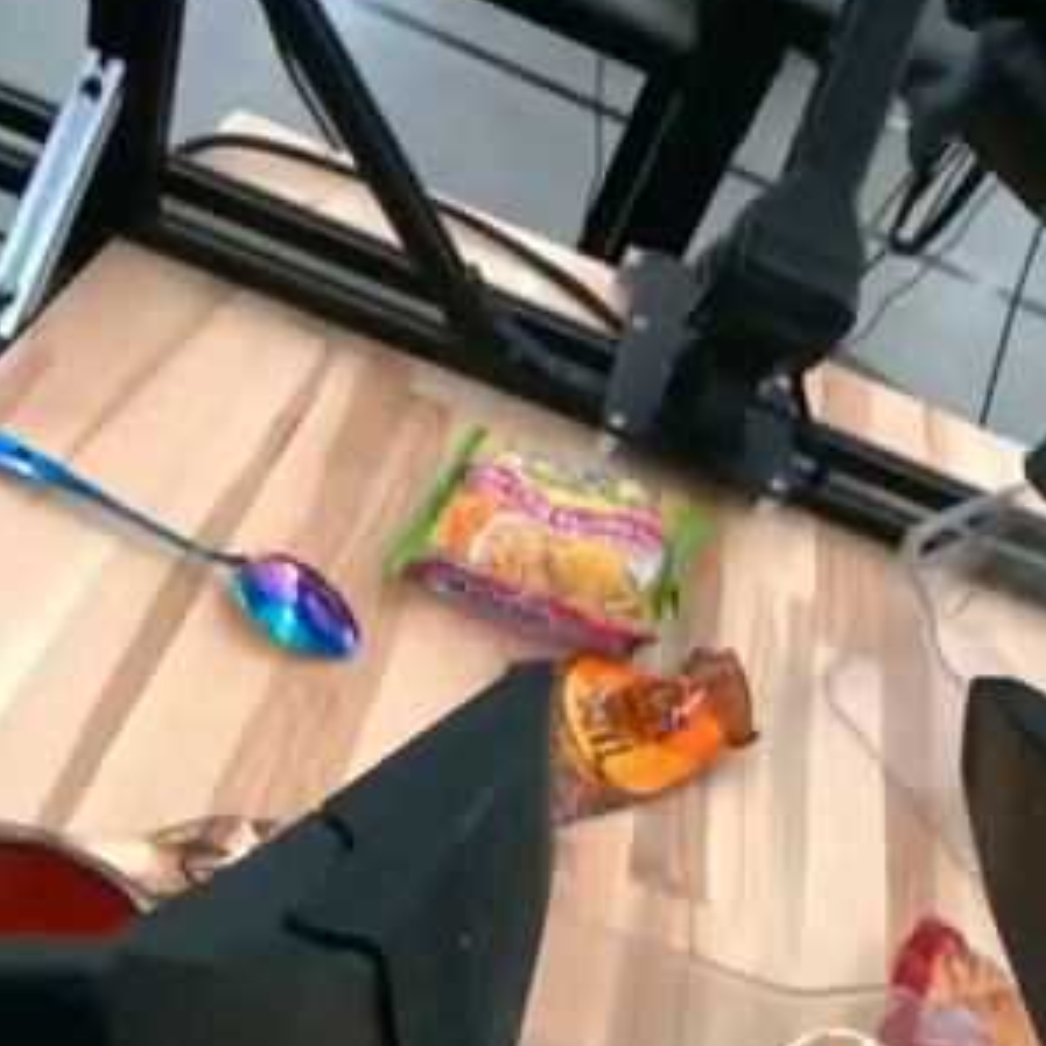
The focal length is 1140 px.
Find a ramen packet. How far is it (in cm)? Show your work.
Location: (540, 540)
Edge pixels: (432, 492), (673, 596)
Size in the image = sqrt((673 - 432)**2 + (596 - 492)**2) = 262 px
Real size ~ 13.5 cm
Depth = focal length * real size / size in the image = 1140 * 13.5 / 262 = 58.7 cm
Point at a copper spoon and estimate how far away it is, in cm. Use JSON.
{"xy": [183, 851], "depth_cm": 42.1}
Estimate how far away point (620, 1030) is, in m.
0.460
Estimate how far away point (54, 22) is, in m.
2.303
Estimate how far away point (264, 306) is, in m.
0.662
